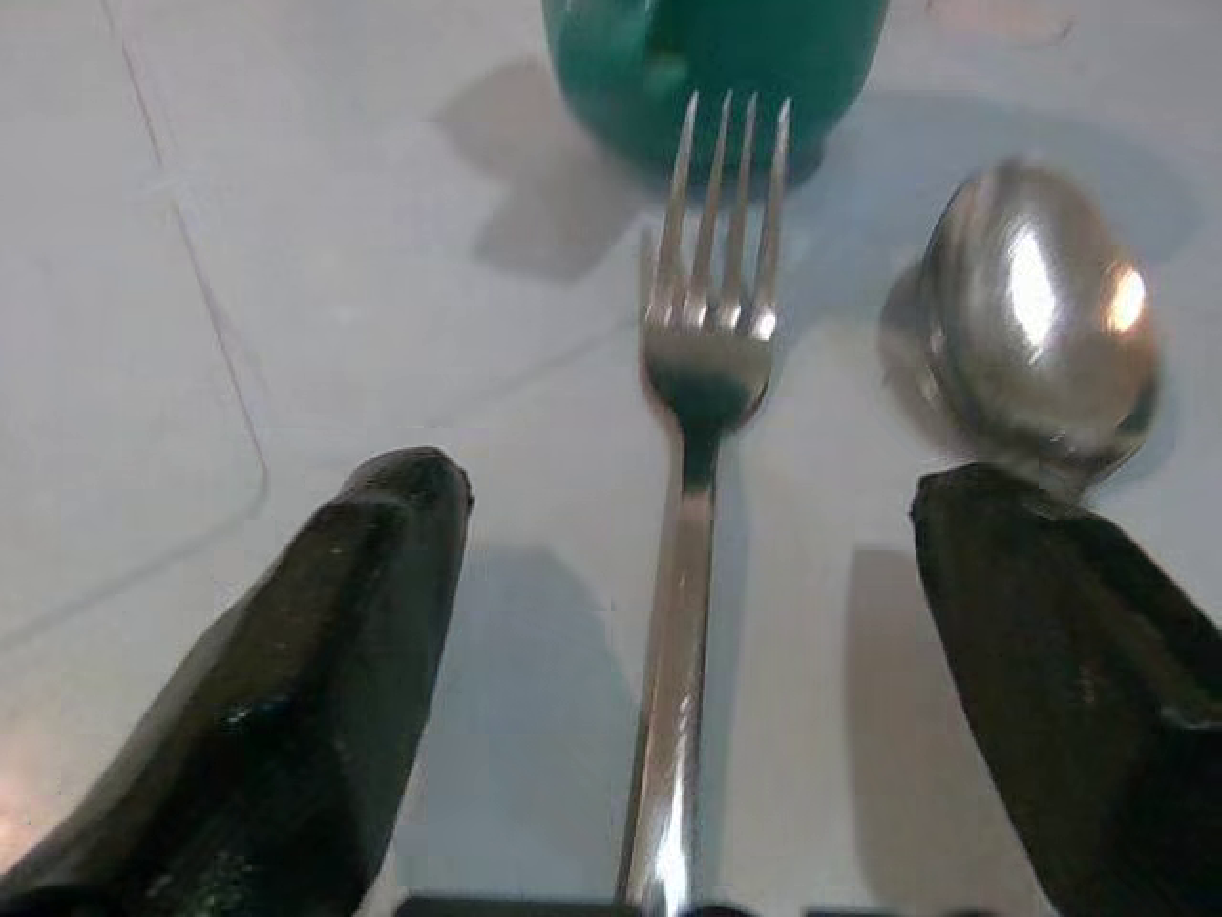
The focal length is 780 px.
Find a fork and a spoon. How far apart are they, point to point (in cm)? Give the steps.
Fork: at (703, 383), depth ~ 13.6 cm
Spoon: at (1032, 325), depth ~ 12.5 cm
Gap in the image plane ~ 5.3 cm
Depth gap = 13.6 - 12.5 = 1.1 cm
Total distance = sqrt(gap in the image plane**2 + depth gap**2) = sqrt(5.3**2 + 1.1**2) = 5.4 cm
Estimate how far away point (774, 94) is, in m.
0.145
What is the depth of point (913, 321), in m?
0.150
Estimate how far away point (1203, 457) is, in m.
0.130
